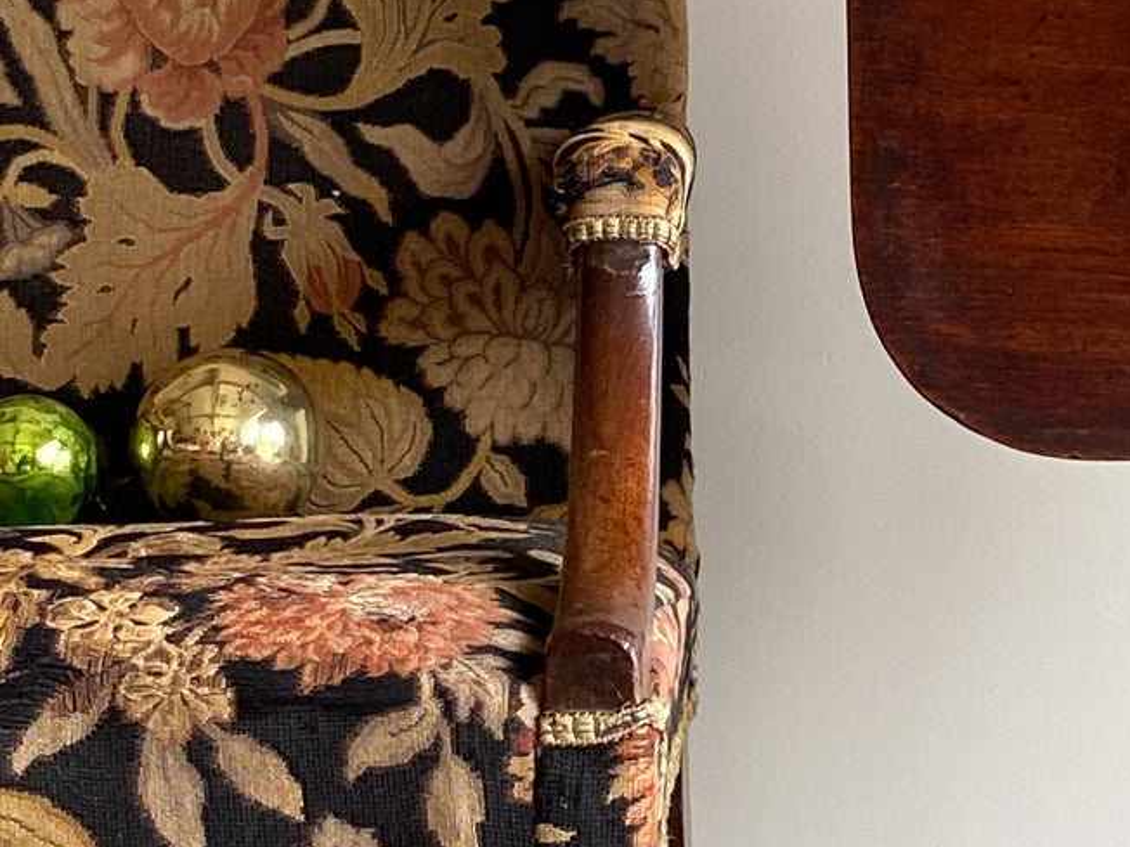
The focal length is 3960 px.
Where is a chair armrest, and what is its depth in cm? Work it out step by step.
Pixel: (614, 400)
Edges: (597, 711), (631, 116)
Size in pixels = √((631 - 597)² + (711 - 116)²) = 596 px
Actual size ≈ 31.4 cm
Distance = focal length × actual size / size in pixels = 3960 × 31.4 / 596 = 208.6 cm
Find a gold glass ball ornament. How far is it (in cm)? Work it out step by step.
Pixel: (226, 439)
Edges: (132, 447), (318, 430)
Size in pixels = √((318 - 132)² + (447 - 430)²) = 187 px
Actual size ≈ 10.9 cm
Distance = focal length × actual size / size in pixels = 3960 × 10.9 / 187 = 230.8 cm
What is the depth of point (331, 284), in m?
2.416
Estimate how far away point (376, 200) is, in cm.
242.1
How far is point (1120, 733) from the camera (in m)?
2.776
